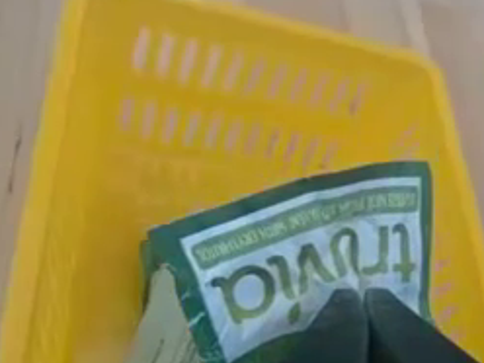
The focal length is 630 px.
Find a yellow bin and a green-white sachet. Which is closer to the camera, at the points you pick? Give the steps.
Yellow bin: at (219, 102), depth ≈ 19.8 cm
Green-white sachet: at (330, 233), depth ≈ 10.9 cm
Comparison: 10.9 < 19.8
Answer: green-white sachet
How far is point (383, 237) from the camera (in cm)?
11.0
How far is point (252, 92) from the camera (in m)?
0.20
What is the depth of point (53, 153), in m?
0.14
